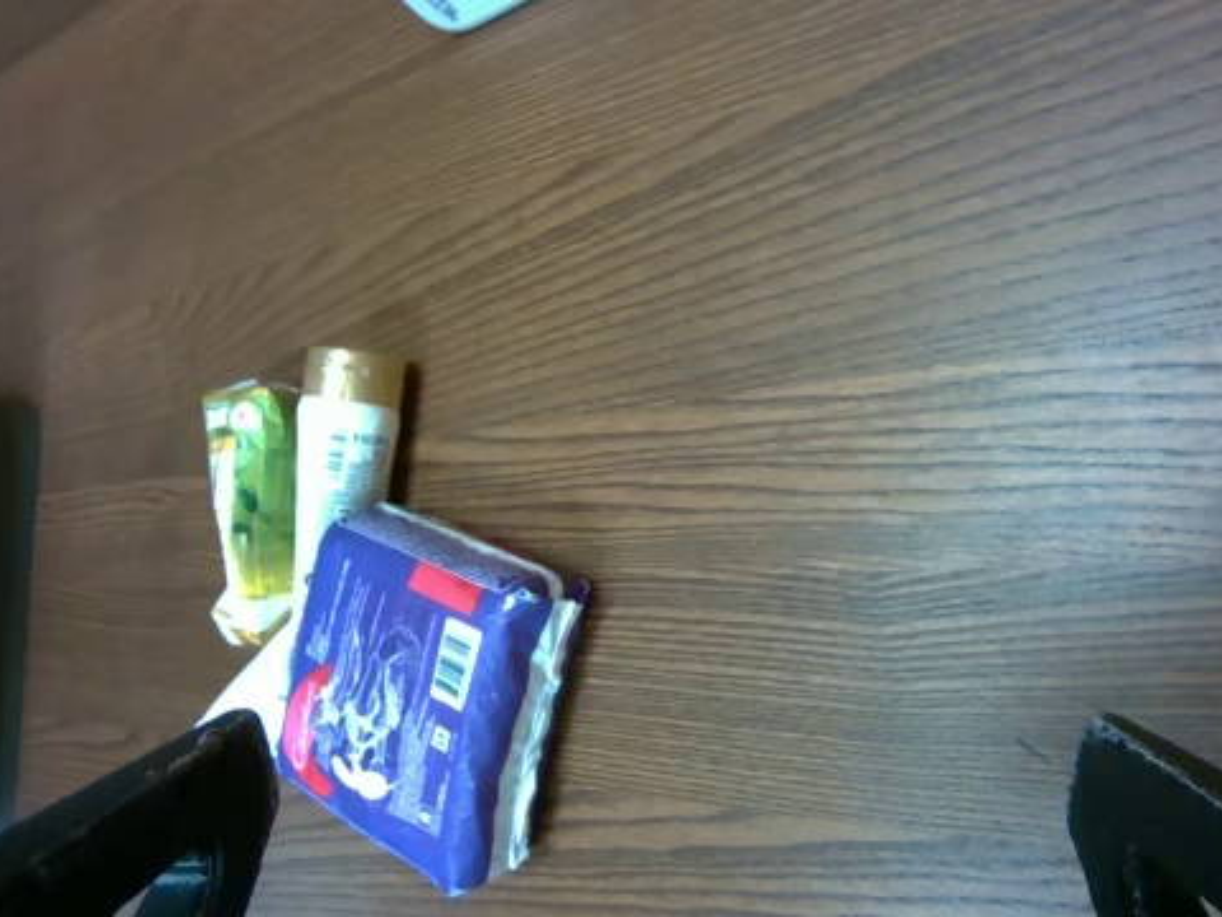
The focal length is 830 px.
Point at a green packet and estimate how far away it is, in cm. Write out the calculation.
Location: (253, 406)
Endpoints: (252, 380), (252, 643)
Span in the image = 643 - 380 = 263 px
Physical span ≈ 13.4 cm
Distance = focal length · physical span / span in the image = 830 · 13.4 / 263 = 42.3 cm
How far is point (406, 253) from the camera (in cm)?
43.9
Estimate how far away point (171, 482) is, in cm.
53.3
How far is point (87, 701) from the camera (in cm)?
56.4
